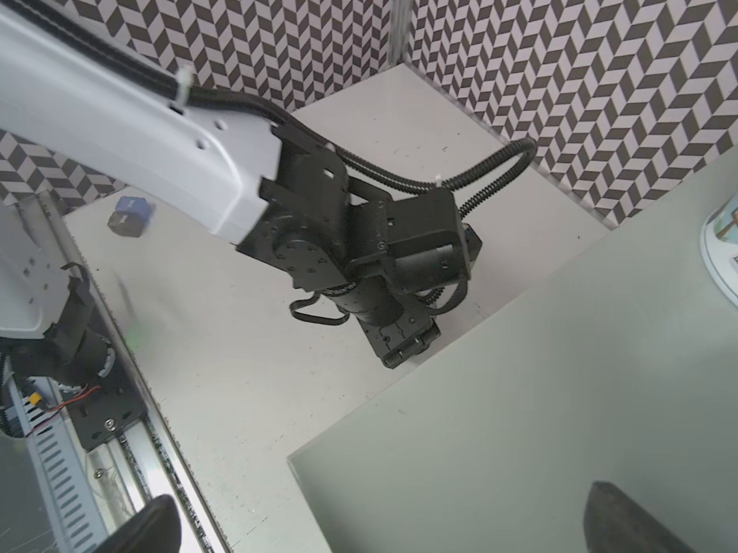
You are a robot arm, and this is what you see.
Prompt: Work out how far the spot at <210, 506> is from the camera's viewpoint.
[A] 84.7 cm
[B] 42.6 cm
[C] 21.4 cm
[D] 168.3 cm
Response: B

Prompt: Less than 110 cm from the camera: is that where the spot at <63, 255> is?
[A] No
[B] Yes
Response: B

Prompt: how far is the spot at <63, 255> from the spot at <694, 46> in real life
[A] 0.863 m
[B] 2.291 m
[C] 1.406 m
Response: A

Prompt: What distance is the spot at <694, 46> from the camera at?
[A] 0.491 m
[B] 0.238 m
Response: A

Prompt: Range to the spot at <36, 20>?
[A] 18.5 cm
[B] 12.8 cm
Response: A

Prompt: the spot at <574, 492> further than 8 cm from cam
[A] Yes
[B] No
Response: A

